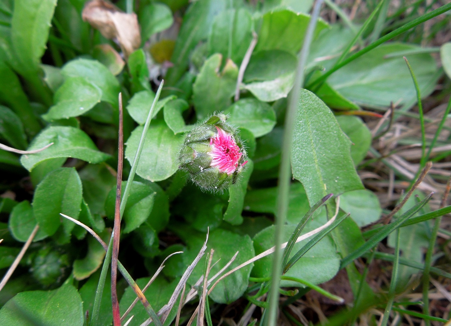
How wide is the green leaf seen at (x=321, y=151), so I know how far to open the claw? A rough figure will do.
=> approx. 11 millimetres
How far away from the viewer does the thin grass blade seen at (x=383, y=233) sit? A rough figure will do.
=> approx. 58 millimetres
